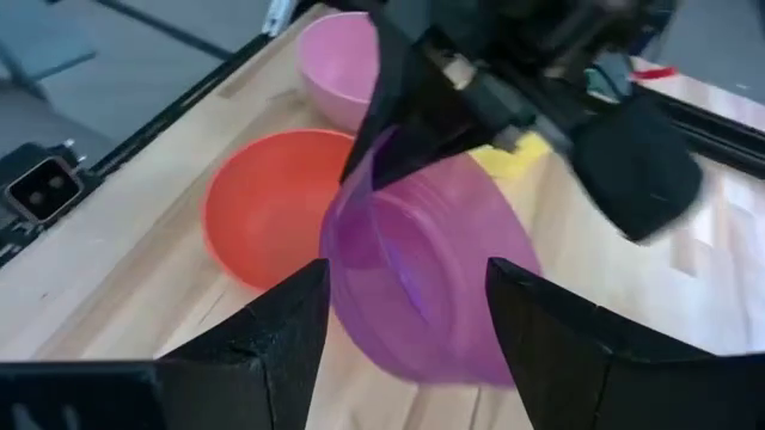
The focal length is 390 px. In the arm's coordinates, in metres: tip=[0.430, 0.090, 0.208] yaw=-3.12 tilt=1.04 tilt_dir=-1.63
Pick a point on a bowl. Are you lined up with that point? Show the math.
Bowl: at (432, 275)
Going straight down, the gripper lands at: (351, 427)
Offset right in the picture ≈ 0.028 m
Offset up in the picture ≈ 0.048 m
Picture right, in the arm's axes = (cos(yaw), sin(yaw)) = (cos(-3.12), sin(-3.12)) = (-1.000, -0.022)
Picture up, in the arm's axes = (-sin(yaw), cos(yaw)) = (0.022, -1.000)
Move = offset right × picture right + offset up × picture up = 0.028 × (-1.000, -0.022) + 0.048 × (0.022, -1.000) = (-0.027, -0.049) m
Goal = tip + move = (0.430, 0.090) + (-0.027, -0.049) = (0.403, 0.041) m
Distance to move = √((-0.027)² + (-0.049)²) = 0.056 m
Lined up (within 0.02 m)? 0.056 ≥ 0.02, so no
